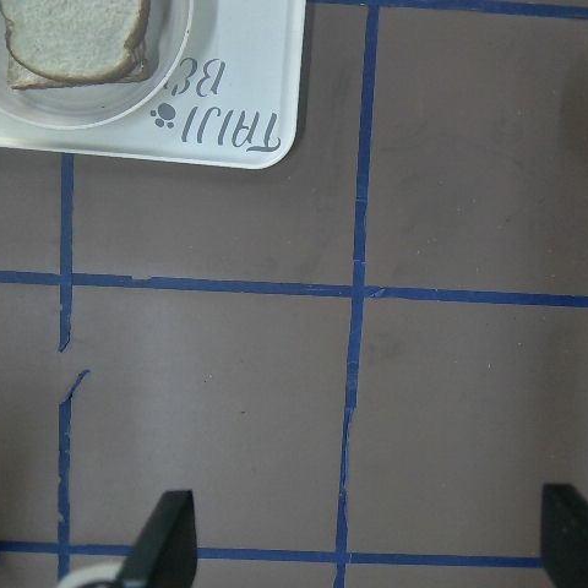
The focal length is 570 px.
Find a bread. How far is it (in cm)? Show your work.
Pixel: (67, 42)
Opposite edges: (6, 43), (141, 43)
Span in the image = 141 - 6 = 135 px
Real span: about 9.7 cm
Distance from the camera = focal length * real span / span in the image = 570 * 9.7 / 135 = 41.0 cm
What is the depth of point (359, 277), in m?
0.48
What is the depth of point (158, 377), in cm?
48.4
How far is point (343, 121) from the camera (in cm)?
47.0
